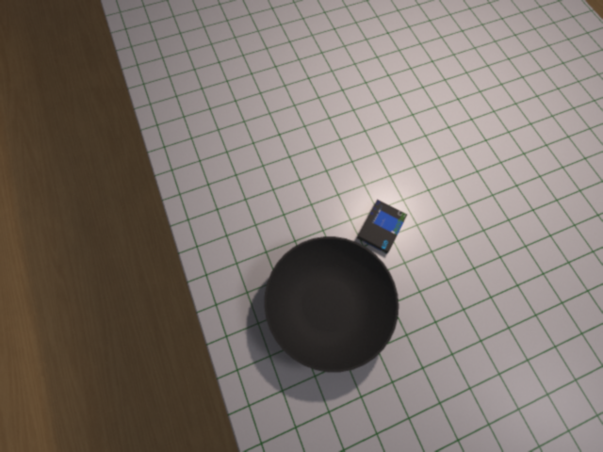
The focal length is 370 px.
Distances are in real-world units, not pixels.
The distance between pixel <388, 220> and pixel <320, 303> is 16 cm.
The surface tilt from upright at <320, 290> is 90°.
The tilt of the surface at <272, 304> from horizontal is 57°.
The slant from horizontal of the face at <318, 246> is 58°.
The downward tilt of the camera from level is 69°.
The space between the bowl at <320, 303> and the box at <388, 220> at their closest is 3 cm.
